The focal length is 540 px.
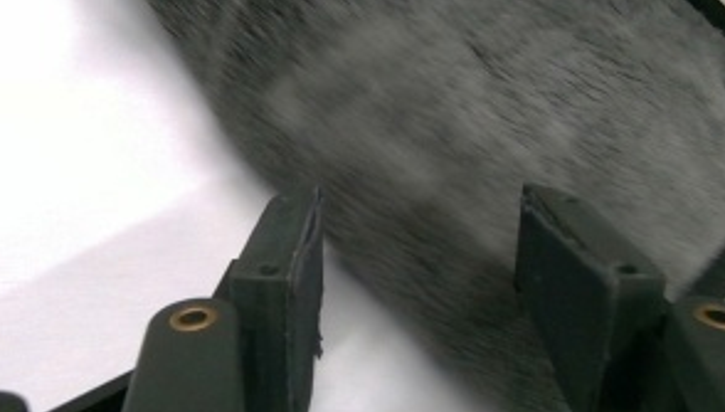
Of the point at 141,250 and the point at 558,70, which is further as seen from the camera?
the point at 558,70

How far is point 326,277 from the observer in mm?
125

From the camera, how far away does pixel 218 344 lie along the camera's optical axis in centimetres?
6.3

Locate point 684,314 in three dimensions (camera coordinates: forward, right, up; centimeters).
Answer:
(6.7, 4.1, -1.4)

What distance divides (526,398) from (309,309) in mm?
58

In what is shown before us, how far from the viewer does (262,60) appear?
0.141 m

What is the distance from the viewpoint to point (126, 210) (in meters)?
0.127

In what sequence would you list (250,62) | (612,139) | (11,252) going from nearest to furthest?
(11,252)
(250,62)
(612,139)

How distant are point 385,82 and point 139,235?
0.078 meters

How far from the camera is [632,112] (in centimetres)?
18.1

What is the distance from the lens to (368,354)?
12.7cm

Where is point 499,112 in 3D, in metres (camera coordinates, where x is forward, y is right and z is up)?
(0.163, 0.042, 0.029)

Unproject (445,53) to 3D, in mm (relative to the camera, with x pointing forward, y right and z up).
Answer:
(167, 26, 48)

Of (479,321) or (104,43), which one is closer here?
(479,321)

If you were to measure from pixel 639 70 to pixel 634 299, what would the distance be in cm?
15.0

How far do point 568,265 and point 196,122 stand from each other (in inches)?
4.00

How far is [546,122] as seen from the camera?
0.550 feet

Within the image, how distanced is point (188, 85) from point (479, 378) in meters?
0.107

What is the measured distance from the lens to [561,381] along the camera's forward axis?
86mm

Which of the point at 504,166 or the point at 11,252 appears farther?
the point at 504,166

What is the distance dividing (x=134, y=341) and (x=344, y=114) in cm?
7.3

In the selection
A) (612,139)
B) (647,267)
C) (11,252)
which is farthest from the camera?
(612,139)

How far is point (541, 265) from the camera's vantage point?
3.67 inches
